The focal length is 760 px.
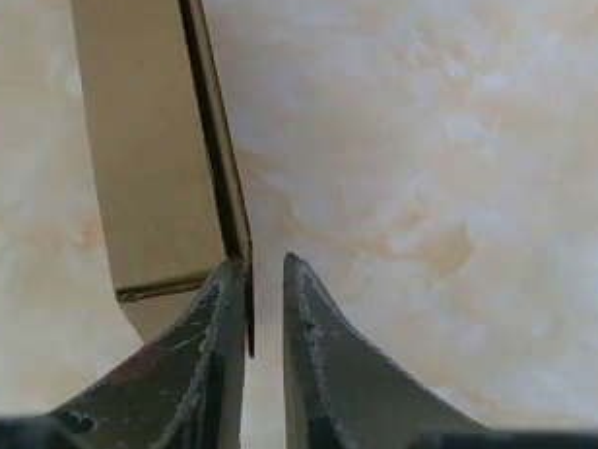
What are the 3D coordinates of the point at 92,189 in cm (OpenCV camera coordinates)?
(-6.7, -1.2, 24.7)

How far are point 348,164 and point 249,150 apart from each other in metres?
0.034

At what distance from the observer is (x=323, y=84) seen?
0.265m

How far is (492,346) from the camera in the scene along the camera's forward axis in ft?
0.801

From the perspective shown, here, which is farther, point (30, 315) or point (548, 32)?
point (548, 32)

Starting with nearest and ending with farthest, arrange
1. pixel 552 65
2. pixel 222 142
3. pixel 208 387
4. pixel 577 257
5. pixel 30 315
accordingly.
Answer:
pixel 208 387, pixel 222 142, pixel 30 315, pixel 577 257, pixel 552 65

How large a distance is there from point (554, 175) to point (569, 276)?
3.5 centimetres

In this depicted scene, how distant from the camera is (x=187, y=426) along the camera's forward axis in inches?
2.96

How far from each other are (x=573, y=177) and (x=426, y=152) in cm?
5.2

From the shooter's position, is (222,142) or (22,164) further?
(22,164)

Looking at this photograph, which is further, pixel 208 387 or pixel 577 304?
pixel 577 304

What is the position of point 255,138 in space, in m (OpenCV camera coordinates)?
(-0.015, -0.029, 0.257)

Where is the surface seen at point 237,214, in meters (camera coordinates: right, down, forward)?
(-0.013, -0.002, 0.164)

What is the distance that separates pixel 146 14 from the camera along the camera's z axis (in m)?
0.172

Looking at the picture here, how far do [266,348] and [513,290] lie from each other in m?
0.082

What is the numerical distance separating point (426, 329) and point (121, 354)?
0.095m

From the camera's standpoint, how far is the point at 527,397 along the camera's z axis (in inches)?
9.47

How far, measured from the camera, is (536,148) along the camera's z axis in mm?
265

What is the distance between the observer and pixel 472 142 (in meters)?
0.264

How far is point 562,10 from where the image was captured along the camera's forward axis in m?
0.282

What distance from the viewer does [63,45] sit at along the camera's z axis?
0.854ft

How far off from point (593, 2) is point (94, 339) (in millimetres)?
217

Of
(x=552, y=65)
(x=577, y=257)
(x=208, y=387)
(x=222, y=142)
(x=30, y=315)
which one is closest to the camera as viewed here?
(x=208, y=387)
